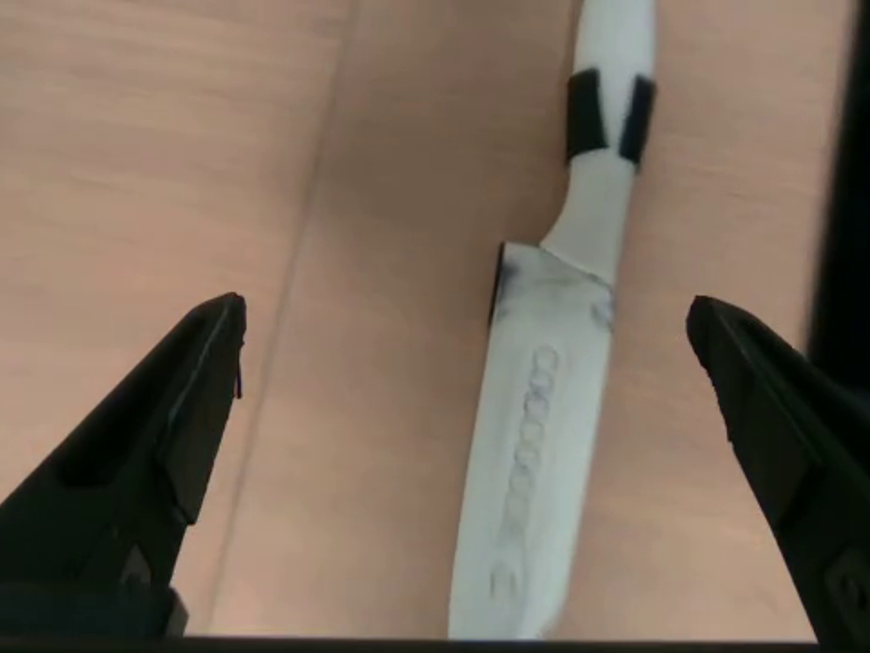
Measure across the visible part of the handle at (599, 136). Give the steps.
Physical size ≈ 3.1 cm
Edge pixels: (568, 131), (645, 144)
Size in pixels = √((645 - 568)² + (144 - 131)²) = 78 px
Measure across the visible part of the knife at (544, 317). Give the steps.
Physical size ≈ 4.6 cm
Edge pixels: (491, 308), (611, 329)
Size in pixels = √((611 - 491)² + (329 - 308)²) = 122 px
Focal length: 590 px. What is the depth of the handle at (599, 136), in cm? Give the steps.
Distance from the camera = focal length · physical size / size in pixels = 590 · 3.1 / 78 = 23.4 cm
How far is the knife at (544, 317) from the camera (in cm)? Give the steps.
Distance from the camera = focal length · physical size / size in pixels = 590 · 4.6 / 122 = 22.2 cm
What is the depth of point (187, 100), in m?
0.254
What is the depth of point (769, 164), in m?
0.250
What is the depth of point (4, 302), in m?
0.241
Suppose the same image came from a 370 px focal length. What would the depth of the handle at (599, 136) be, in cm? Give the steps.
Distance from the camera = focal length · physical size / size in pixels = 370 · 3.1 / 78 = 14.7 cm
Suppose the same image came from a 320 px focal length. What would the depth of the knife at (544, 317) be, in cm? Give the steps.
Distance from the camera = focal length · physical size / size in pixels = 320 · 4.6 / 122 = 12.1 cm
